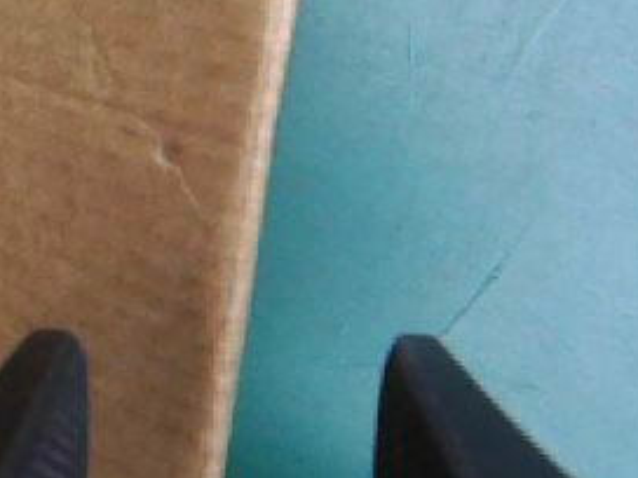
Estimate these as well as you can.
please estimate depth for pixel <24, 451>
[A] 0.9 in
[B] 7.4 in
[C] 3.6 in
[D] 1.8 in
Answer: C
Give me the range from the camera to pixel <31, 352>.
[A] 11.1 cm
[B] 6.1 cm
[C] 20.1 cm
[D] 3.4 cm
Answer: A
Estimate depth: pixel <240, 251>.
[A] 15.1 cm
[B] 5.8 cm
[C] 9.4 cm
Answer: A
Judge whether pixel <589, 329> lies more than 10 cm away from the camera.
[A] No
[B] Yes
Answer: B
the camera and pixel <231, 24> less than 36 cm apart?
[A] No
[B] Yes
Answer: B
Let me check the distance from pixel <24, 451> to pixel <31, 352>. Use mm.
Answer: 19 mm.
